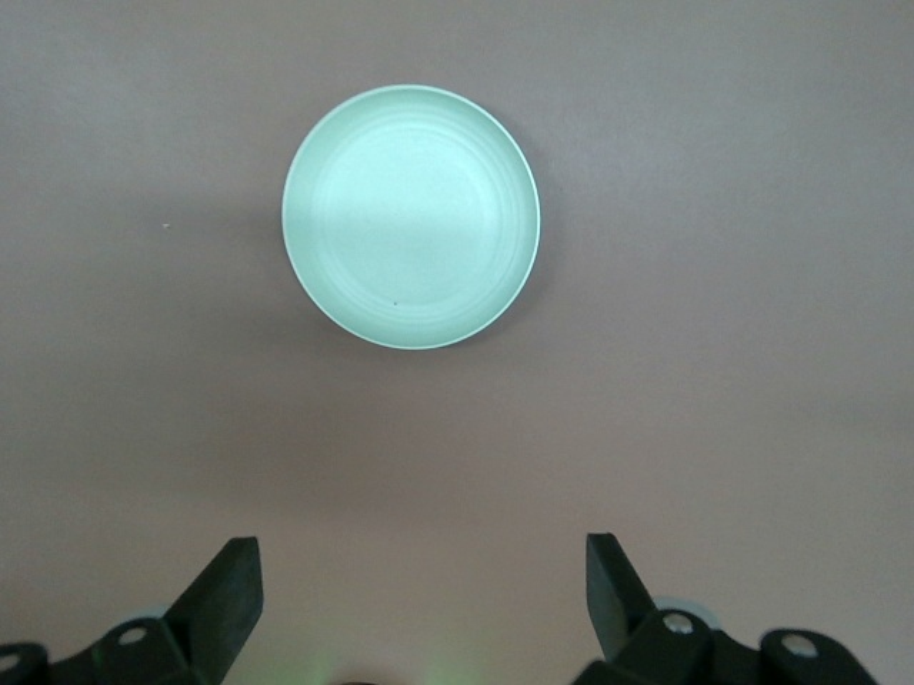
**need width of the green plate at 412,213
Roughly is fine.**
Roughly 23 centimeters

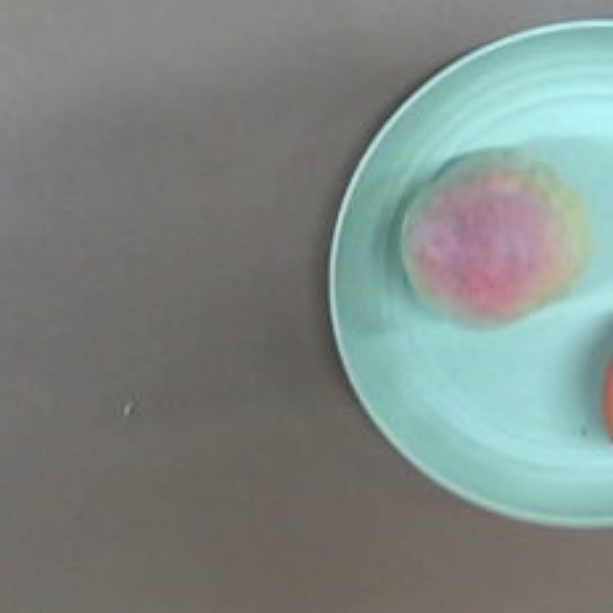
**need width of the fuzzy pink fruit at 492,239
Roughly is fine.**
Roughly 8 centimeters

